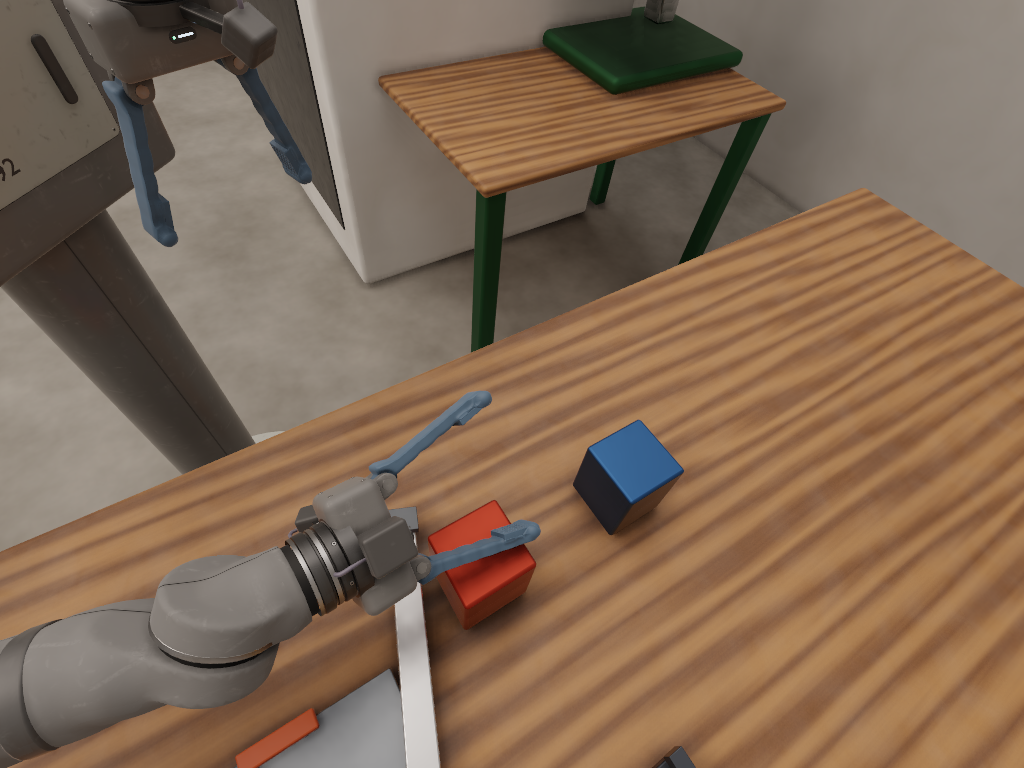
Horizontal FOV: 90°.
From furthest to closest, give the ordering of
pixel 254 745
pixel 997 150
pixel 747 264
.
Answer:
pixel 997 150 → pixel 747 264 → pixel 254 745

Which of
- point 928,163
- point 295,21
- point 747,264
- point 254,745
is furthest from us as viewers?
point 928,163

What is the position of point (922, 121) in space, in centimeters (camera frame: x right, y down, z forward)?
(161.6, -103.3, 202.3)

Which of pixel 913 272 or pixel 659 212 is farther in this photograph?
pixel 659 212

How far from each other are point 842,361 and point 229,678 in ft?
2.944

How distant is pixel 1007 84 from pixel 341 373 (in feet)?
8.245

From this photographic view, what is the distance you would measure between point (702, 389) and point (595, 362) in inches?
6.44

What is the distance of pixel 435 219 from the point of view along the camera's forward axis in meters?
1.958

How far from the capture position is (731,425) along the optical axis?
734 millimetres

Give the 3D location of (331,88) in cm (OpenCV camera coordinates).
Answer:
(-50.0, -81.9, 142.4)

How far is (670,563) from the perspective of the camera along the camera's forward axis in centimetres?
60.9

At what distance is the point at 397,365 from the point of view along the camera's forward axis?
1804mm

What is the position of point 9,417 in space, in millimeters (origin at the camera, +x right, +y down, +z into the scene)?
(-1528, 102, 1563)

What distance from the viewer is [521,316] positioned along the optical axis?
1.994 metres

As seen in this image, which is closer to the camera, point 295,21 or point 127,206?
point 295,21

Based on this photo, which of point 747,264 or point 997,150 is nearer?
point 747,264

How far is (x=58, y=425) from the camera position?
1.561 m

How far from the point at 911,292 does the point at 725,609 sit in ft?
2.437

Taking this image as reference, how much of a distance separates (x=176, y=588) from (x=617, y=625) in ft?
1.397

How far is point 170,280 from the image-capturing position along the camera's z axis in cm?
194.7

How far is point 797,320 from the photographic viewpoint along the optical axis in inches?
34.41

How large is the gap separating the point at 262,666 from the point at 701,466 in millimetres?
551

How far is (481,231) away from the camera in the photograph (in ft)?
4.393
